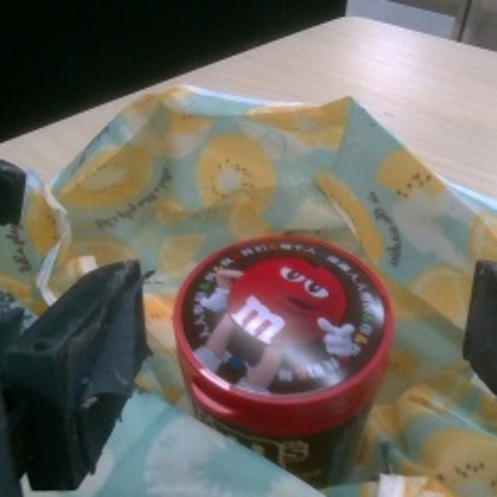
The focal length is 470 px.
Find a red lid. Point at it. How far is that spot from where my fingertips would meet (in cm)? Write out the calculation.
Where the fingertips would meet: at (298, 282), depth ≈ 11.2 cm
Red lid: at (286, 325), depth ≈ 12.7 cm
Forward = object depth - fingertip depth = 12.7 - 11.2 = 1.5 cm
Right of the fingertips ≈ -0.2 cm
Down from the fingertips ≈ 1.3 cm
Distance = √(forward² + right² + down²) = √(1.5² + (-0.2)² + 1.3²) = 2.0 cm
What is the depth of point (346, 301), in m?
0.134
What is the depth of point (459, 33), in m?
1.509
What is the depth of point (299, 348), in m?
0.122
